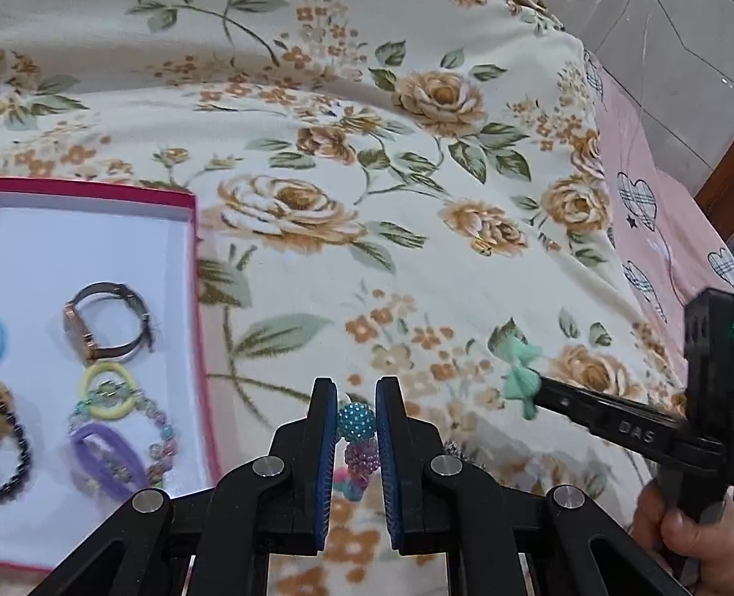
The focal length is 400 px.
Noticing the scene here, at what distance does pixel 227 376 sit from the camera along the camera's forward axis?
245mm

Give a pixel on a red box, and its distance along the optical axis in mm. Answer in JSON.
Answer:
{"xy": [86, 187], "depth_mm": 263}

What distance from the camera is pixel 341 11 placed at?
48.0 centimetres

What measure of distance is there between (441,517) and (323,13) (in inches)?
24.23

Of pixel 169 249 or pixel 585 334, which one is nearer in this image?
pixel 169 249

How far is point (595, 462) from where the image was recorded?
301 mm

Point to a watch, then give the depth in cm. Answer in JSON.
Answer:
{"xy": [109, 323], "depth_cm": 22.8}

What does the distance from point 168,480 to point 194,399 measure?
2.17 inches

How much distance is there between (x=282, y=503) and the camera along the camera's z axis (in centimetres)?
6.9

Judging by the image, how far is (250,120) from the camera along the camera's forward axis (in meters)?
0.442

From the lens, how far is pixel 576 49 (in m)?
0.695

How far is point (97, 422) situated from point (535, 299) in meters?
0.451

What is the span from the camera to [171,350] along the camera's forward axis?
0.240 metres

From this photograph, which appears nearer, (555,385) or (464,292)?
(555,385)

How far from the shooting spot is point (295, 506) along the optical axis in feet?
0.223

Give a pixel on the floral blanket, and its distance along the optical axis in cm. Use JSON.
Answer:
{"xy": [286, 42], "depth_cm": 46.3}

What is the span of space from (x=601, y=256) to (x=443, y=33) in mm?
486

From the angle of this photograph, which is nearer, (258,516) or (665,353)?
(258,516)

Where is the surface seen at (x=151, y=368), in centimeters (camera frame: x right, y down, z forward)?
(-13.8, 4.6, 22.5)

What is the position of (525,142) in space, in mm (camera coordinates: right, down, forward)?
(302, -292, 668)

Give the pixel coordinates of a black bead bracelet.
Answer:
[18,434]
